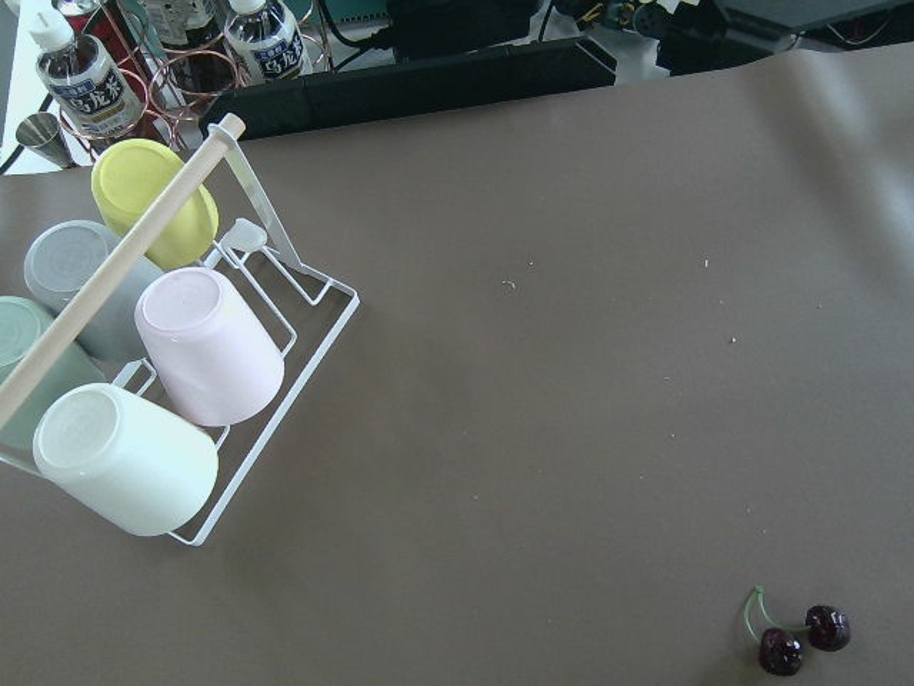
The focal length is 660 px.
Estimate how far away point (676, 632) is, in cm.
45.0
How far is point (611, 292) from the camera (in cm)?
55.0
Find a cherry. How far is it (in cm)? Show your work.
Location: (830, 629)
Edge pixels: (825, 607), (830, 651)
Size in the image = sqrt((830 - 825)**2 + (651 - 607)**2) = 44 px
Real size ~ 2.7 cm
Depth = focal length * real size / size in the image = 660 * 2.7 / 44 = 40.5 cm
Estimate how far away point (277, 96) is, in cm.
58.8
